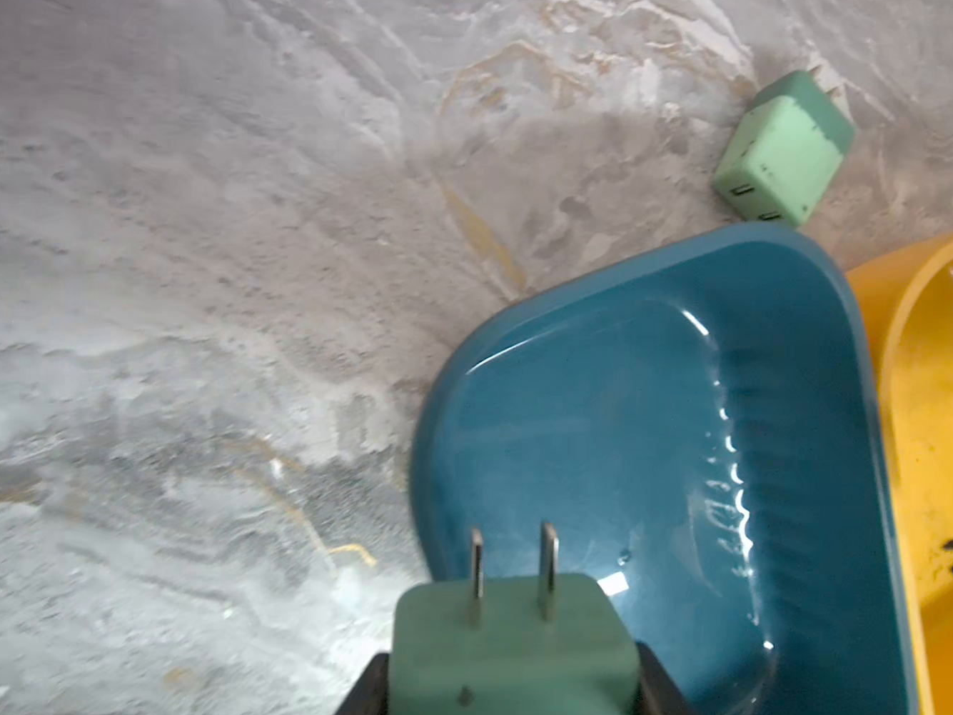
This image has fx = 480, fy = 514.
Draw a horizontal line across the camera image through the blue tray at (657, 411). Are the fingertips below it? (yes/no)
Yes.
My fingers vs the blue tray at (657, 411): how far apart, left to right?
Maybe 66 millimetres right.
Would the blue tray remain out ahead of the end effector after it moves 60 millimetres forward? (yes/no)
yes
